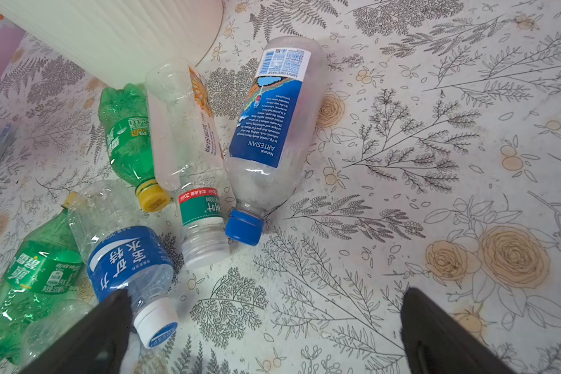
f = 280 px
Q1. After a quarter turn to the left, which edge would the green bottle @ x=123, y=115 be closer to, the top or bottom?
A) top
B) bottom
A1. B

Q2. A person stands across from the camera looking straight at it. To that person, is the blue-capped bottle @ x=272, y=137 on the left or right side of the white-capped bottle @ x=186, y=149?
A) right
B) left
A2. B

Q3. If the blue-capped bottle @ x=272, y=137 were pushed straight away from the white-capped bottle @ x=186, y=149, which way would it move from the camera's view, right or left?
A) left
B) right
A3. B

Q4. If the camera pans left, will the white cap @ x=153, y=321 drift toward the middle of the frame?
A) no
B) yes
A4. B

